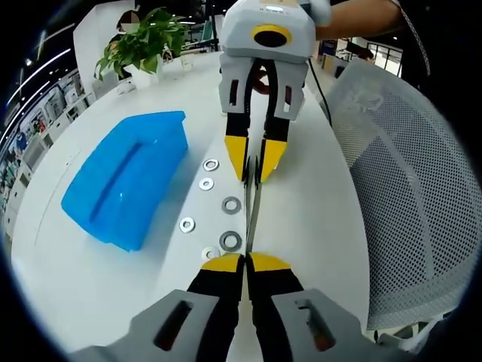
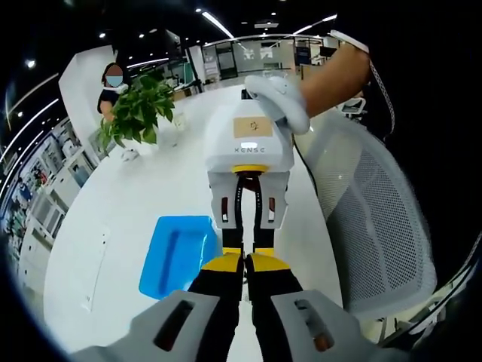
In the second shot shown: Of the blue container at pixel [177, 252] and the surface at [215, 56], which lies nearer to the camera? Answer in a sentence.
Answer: The blue container at pixel [177, 252] is in front.
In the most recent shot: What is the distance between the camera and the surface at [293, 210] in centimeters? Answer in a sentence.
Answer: It's 32.2 cm away.
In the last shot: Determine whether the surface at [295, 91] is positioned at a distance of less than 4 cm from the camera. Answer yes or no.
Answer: no
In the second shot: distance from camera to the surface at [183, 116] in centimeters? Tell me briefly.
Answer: Roughly 72.2 cm from the viewpoint.
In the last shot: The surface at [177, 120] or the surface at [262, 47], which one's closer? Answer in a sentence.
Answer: The surface at [177, 120] is closest.
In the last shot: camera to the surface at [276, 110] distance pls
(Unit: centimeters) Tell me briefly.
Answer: Estimated at 10.3 cm.
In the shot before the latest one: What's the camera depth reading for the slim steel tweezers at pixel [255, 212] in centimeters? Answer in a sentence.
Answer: The camera is 14.9 cm from the slim steel tweezers at pixel [255, 212].
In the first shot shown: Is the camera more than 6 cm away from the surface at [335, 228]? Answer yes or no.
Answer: yes
